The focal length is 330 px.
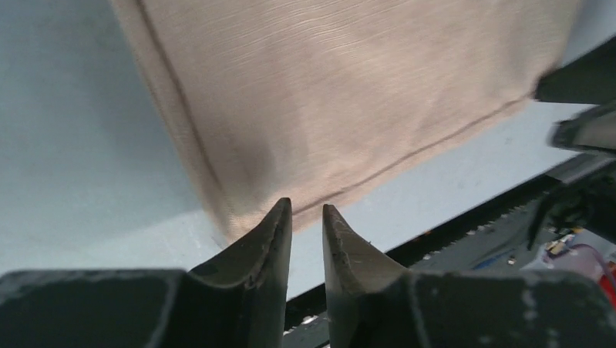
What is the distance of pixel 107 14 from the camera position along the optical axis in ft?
0.328

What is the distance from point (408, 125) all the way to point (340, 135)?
0.045 meters

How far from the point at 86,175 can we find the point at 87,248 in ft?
0.109

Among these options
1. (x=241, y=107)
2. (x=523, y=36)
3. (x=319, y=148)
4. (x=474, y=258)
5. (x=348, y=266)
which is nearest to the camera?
(x=348, y=266)

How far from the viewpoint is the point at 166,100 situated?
0.391 ft

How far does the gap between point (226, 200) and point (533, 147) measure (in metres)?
0.267

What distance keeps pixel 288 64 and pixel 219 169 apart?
0.053m

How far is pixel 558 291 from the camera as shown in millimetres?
33

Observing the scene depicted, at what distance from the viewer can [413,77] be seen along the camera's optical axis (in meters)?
0.169

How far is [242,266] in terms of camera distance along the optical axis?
0.078m

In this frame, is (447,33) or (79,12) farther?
(447,33)

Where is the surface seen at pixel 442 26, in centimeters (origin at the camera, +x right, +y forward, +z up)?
(6.7, 16.2, 7.3)

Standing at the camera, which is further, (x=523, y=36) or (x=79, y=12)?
(x=523, y=36)

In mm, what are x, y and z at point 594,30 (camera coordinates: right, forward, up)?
(212, 241, 106)

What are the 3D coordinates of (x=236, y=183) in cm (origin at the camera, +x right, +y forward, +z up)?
(-3.2, 15.0, -0.4)

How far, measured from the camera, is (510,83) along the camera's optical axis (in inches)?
8.38

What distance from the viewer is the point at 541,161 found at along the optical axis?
0.302 metres

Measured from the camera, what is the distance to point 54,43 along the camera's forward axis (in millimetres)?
97

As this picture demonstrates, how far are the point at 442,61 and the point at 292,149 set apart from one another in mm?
93

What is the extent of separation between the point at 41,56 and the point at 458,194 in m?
0.256

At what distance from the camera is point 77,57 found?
0.101m

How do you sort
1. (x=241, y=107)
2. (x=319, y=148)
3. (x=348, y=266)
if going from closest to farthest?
1. (x=348, y=266)
2. (x=241, y=107)
3. (x=319, y=148)

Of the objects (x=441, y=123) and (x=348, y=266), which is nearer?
(x=348, y=266)
